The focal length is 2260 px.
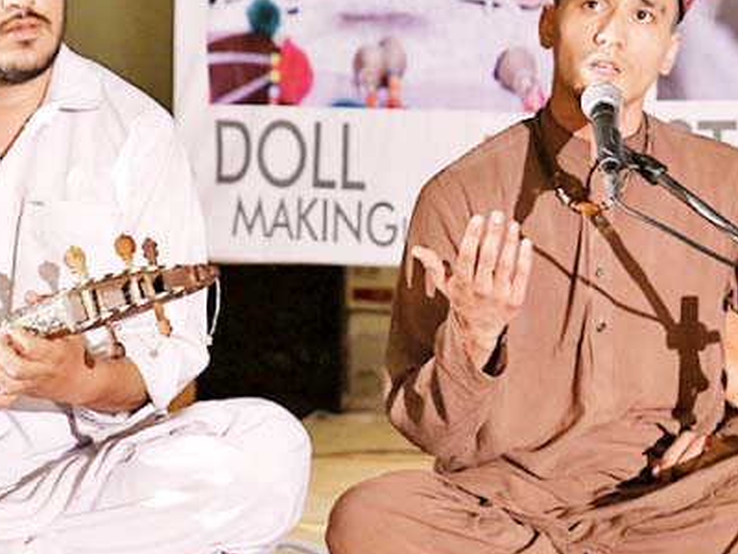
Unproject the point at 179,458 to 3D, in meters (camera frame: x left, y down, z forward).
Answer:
(0.34, 0.33, 4.07)

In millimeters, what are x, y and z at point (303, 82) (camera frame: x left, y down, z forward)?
(149, -444, 5136)

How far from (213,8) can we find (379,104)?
498 mm

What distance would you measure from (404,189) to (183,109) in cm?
62

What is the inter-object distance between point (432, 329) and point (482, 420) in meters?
0.24

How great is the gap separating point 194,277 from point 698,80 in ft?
4.52

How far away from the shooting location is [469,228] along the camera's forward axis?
12.3ft

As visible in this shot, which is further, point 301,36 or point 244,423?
point 301,36

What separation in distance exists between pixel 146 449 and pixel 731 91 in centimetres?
148

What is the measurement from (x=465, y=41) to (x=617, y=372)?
41.8 inches

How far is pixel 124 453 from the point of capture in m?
4.13

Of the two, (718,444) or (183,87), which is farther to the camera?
(183,87)

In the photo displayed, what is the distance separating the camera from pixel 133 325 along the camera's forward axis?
413cm

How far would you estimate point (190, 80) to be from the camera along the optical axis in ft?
17.4

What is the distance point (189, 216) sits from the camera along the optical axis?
14.0ft

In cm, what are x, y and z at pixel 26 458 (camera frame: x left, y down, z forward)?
(64, 34, 421)

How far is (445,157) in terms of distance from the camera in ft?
16.3

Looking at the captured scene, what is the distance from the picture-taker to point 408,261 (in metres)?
4.28

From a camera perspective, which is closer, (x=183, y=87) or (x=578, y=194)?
(x=578, y=194)

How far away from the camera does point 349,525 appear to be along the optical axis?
13.3 ft

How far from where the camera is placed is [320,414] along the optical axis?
26.9 ft
